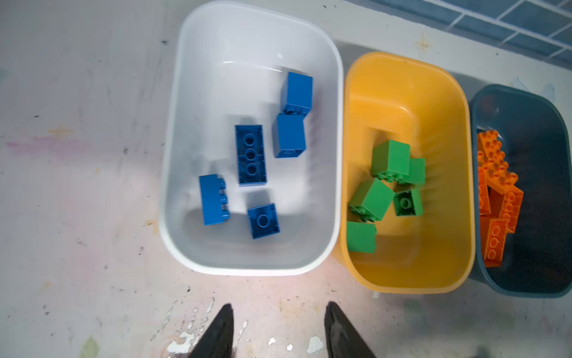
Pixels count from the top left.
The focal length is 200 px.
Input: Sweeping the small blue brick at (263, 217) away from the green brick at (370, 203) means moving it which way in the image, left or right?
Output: left
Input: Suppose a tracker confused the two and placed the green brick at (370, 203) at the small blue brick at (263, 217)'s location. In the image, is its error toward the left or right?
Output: left
